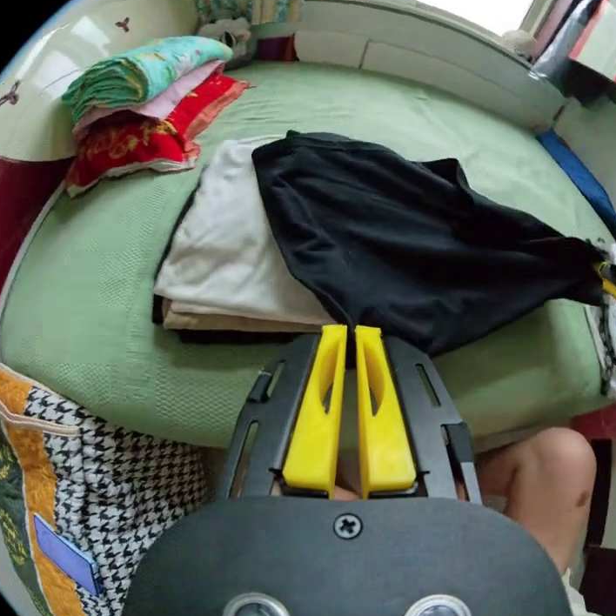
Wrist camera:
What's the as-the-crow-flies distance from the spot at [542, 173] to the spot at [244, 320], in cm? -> about 129.7 centimetres
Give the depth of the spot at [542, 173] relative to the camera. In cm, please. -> about 66.3 centimetres
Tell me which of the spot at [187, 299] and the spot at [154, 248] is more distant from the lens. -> the spot at [154, 248]
